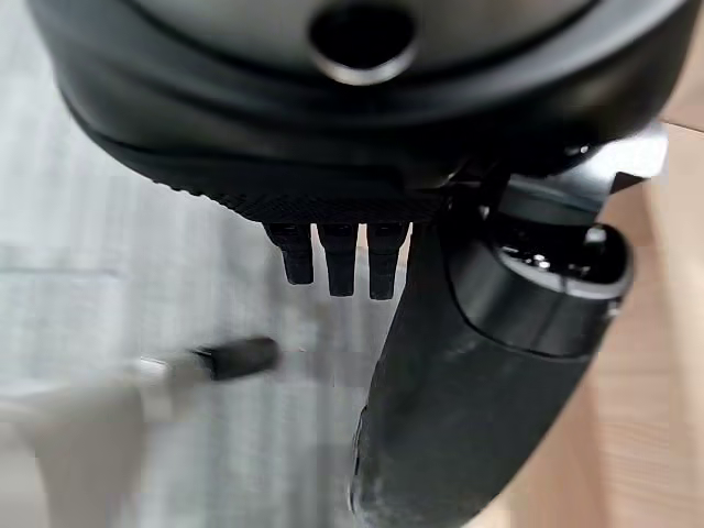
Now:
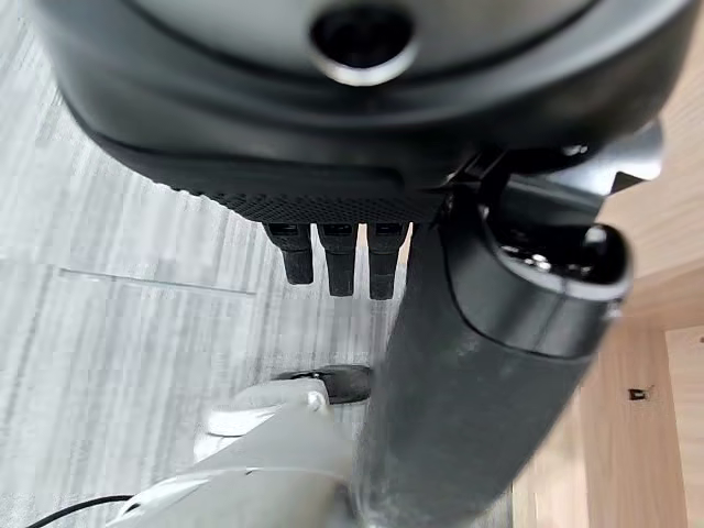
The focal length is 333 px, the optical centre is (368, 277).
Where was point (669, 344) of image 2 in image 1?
hidden
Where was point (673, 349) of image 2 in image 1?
hidden
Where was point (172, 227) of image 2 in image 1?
[51, 221]
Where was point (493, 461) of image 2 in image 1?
on the gripper
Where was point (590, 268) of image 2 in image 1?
on the gripper
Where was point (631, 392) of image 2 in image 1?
hidden
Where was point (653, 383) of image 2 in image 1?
hidden
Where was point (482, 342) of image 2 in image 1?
on the gripper
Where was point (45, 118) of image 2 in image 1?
out of view
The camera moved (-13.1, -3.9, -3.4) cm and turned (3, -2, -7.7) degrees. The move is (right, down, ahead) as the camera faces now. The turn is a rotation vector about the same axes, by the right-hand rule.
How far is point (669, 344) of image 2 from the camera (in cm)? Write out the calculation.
Same point in image 1: hidden, so can't triangulate
Depth by eye ≈ 67.3 cm
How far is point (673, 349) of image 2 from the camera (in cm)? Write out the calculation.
Same point in image 1: hidden, so can't triangulate
Depth by eye ≈ 66.2 cm
